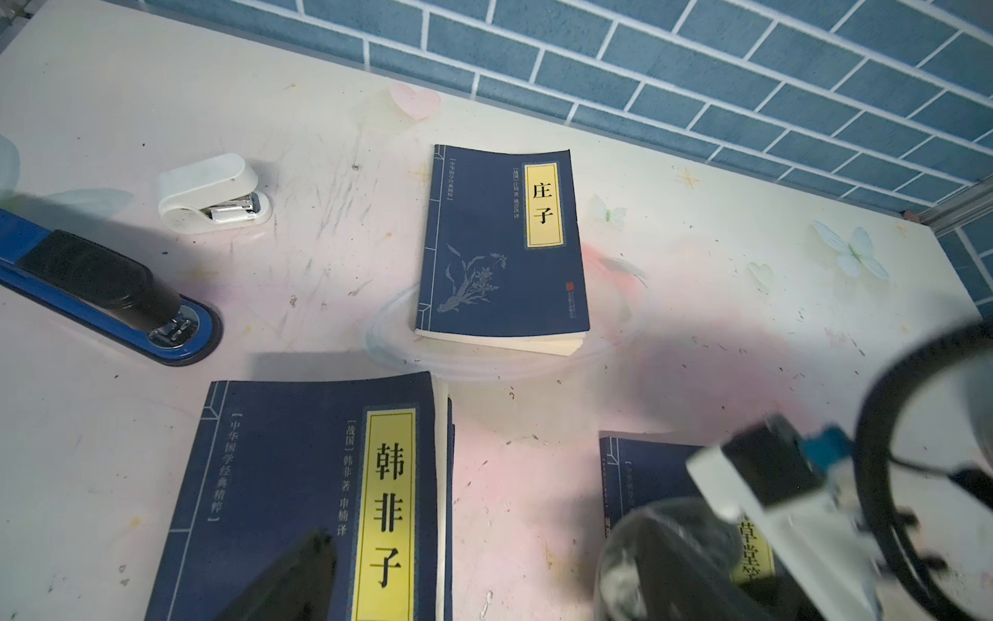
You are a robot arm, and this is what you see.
Can you estimate how wide the book at (501, 270) actually is, in centimetres? Tell me briefly.
roughly 12.9 centimetres
The blue stapler at (115, 279) is how far from the camera, in centimetres? Answer in a sentence.
It's 17.6 centimetres away.
How distant is the book at (501, 270) from the blue stapler at (115, 279), in centimetres? Tell me briefly.
22.8 centimetres or so.
